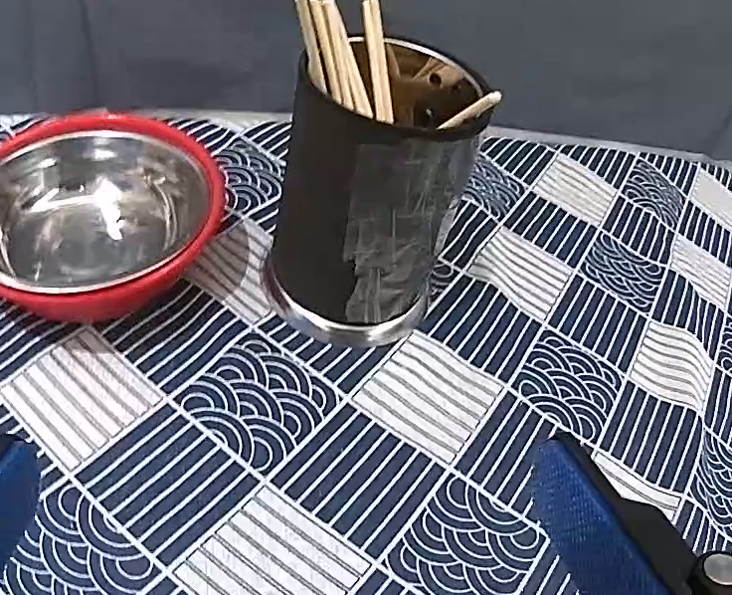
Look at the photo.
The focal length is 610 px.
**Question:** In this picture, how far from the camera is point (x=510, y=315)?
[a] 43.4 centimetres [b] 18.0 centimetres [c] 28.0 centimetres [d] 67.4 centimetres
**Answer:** [a] 43.4 centimetres

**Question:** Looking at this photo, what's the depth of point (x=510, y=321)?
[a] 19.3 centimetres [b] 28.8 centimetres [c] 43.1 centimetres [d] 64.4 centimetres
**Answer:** [c] 43.1 centimetres

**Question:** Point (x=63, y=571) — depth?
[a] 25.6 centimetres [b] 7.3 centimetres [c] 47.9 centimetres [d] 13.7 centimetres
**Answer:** [a] 25.6 centimetres

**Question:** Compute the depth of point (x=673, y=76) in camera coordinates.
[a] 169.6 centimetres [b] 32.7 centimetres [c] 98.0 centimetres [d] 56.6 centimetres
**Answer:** [d] 56.6 centimetres

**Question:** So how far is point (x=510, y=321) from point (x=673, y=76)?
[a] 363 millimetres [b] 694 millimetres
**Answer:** [a] 363 millimetres

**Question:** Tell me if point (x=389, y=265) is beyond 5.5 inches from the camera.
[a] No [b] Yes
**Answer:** [b] Yes

